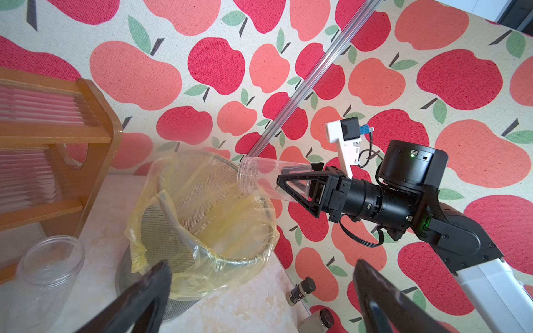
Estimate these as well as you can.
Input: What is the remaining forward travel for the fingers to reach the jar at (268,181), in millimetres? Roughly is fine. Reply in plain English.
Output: Along where the gripper points, the separation between its tips and the jar at (268,181) is 197 mm.
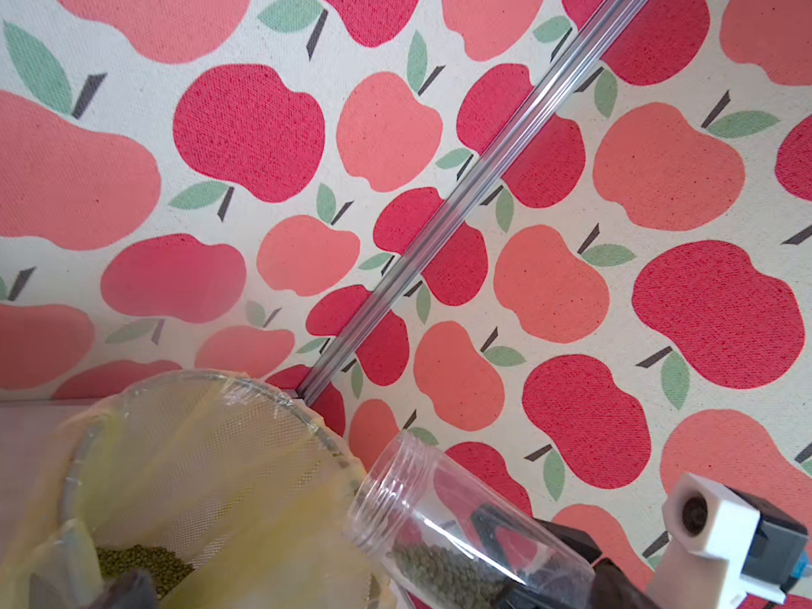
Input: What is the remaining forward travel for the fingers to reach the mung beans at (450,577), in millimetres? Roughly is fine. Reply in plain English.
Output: Along where the gripper points, the separation between its tips and the mung beans at (450,577) is 75 mm.
